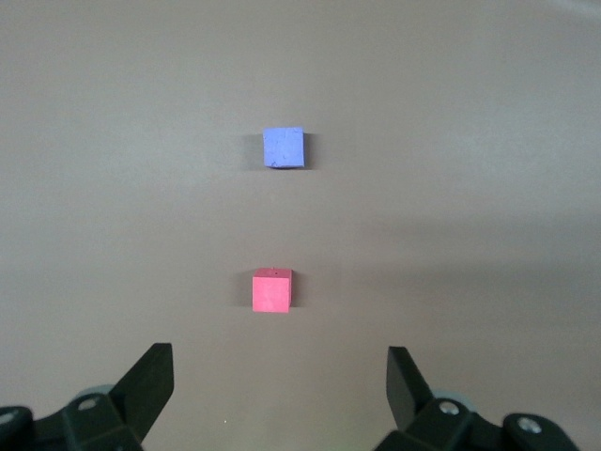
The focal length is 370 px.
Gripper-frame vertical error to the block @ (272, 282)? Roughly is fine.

It's 6 cm down in the gripper's frame.

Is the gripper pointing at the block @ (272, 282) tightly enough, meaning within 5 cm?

No

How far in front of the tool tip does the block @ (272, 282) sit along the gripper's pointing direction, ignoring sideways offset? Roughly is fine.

About 42 cm, forward only.

